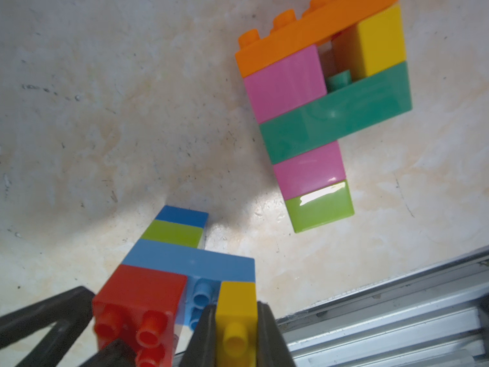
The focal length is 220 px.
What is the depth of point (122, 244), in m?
0.164
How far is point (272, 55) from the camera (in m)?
0.087
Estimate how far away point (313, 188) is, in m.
0.106
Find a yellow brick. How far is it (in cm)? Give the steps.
Position in the image: (368, 48)
Edges: (361, 21), (383, 69)
Apparent span = sqrt((383 - 361)**2 + (69 - 21)**2) = 53 px
Real span ~ 1.9 cm
Distance = focal length * real span / apparent span = 220 * 1.9 / 53 = 7.9 cm
